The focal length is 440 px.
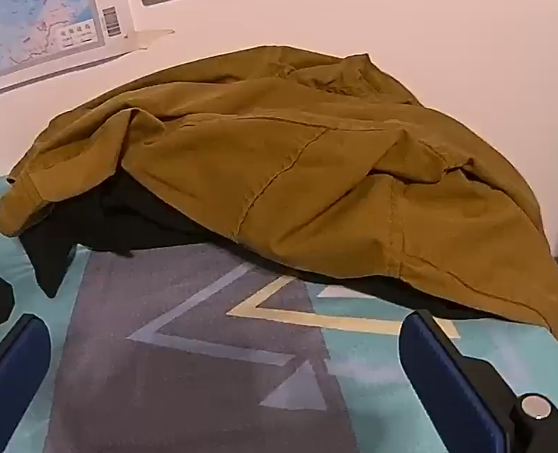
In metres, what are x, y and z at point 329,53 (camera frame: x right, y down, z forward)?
(0.054, -0.172, 0.413)

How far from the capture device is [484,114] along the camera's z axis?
0.466 m

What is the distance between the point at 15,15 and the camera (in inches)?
13.34

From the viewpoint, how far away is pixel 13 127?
1.270 feet

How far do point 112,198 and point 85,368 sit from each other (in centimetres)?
13.2

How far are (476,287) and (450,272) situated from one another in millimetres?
20

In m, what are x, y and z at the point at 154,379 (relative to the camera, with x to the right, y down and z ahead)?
(-0.069, 0.090, 0.234)

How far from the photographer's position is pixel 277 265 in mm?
302

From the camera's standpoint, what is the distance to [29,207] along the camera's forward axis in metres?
0.302

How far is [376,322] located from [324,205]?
0.251 ft

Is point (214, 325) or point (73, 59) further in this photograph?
point (73, 59)

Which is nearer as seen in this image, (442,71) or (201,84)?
(201,84)

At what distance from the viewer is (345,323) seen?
253 mm

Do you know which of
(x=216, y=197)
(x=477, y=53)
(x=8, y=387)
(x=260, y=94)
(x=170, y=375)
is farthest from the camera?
(x=477, y=53)

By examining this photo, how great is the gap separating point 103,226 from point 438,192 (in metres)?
0.245

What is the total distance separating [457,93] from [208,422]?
0.421 m

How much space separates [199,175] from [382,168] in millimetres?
121

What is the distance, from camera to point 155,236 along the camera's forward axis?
326 millimetres

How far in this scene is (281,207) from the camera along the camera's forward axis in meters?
0.269

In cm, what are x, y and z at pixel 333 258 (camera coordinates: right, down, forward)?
(3.3, 2.0, 26.4)

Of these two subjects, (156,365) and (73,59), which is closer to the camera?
(156,365)

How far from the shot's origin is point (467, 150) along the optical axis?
0.278 m

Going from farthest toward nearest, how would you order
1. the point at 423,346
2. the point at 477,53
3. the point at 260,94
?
the point at 477,53 > the point at 260,94 > the point at 423,346
